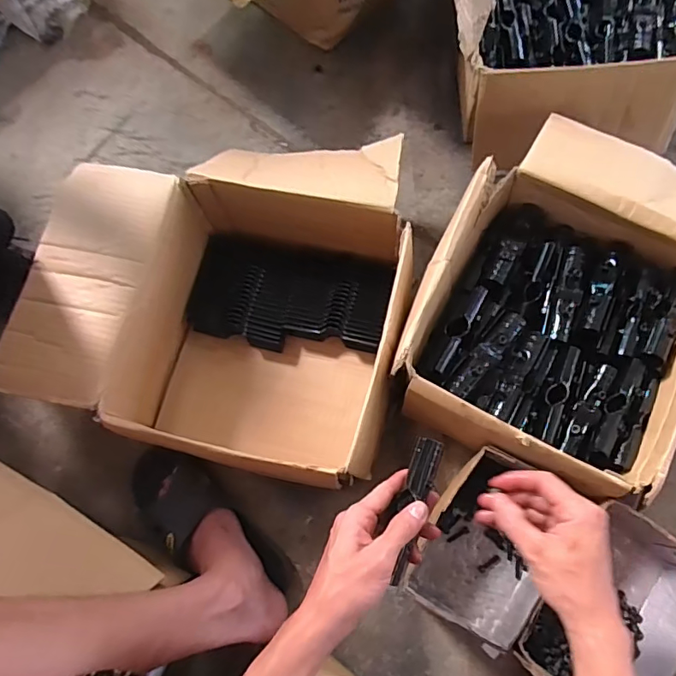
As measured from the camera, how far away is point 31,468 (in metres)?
0.69

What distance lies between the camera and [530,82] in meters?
0.69

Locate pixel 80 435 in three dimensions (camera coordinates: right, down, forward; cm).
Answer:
(-33.9, 14.0, 71.1)

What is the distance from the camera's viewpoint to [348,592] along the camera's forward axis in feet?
1.17

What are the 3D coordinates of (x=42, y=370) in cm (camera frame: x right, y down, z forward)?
(-32.7, 4.6, 61.3)

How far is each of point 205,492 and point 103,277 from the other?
27.9 centimetres

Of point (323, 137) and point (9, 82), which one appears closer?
point (323, 137)

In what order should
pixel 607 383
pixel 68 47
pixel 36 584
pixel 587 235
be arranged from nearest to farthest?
pixel 36 584 < pixel 607 383 < pixel 587 235 < pixel 68 47

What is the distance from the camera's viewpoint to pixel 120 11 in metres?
0.96

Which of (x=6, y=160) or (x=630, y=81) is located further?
(x=6, y=160)

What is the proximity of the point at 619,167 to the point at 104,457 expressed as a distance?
0.76 meters

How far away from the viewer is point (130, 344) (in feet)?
2.03

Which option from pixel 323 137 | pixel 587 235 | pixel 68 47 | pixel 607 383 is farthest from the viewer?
pixel 68 47

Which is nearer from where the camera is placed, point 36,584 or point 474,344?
point 36,584

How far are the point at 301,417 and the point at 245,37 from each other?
25.05 inches

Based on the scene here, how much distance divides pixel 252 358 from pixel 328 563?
38.4 centimetres

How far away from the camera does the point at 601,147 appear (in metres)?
0.64

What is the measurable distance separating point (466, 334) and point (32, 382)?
50.3 cm

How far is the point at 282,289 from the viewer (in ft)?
2.39

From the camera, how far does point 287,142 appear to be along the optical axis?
2.781 feet

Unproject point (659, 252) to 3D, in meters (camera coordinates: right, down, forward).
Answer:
(0.404, -0.102, 0.600)

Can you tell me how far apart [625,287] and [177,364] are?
1.954 ft

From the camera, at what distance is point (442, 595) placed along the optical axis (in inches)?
22.73
